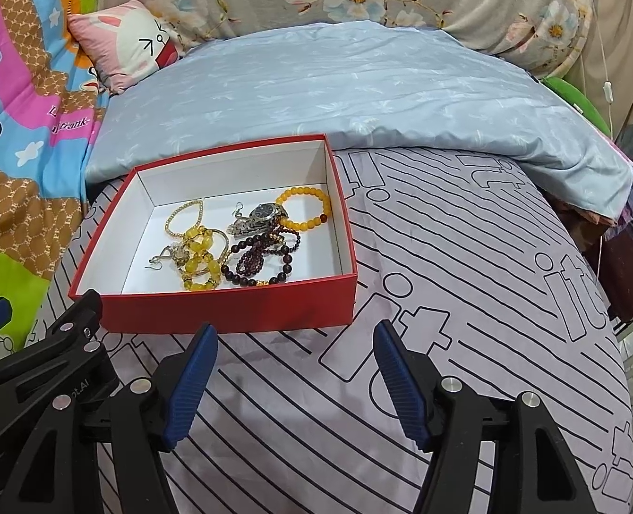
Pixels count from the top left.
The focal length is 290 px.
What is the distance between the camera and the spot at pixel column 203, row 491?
Around 0.14 meters
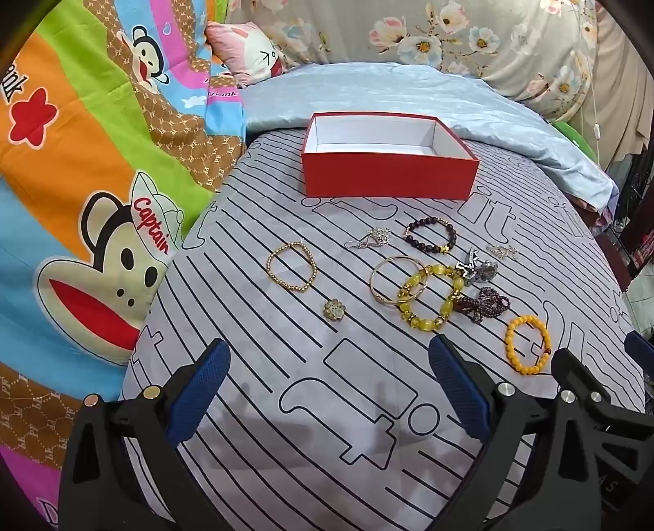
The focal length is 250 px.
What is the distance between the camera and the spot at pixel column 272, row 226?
Around 0.29 meters
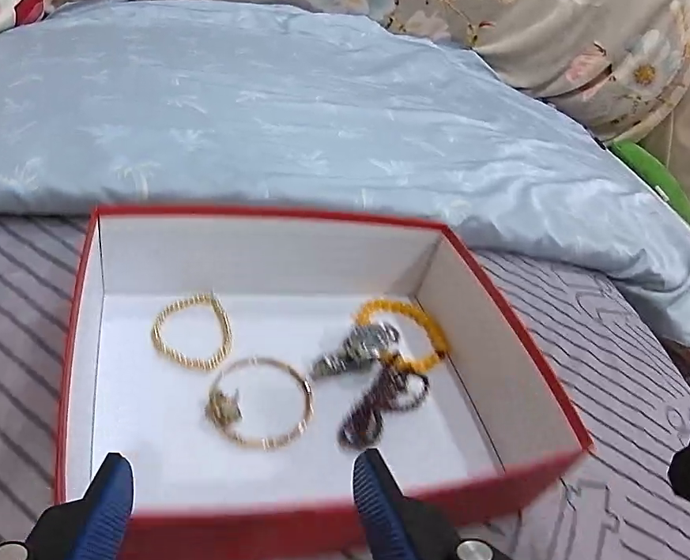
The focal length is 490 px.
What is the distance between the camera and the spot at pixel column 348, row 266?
Around 0.32 meters
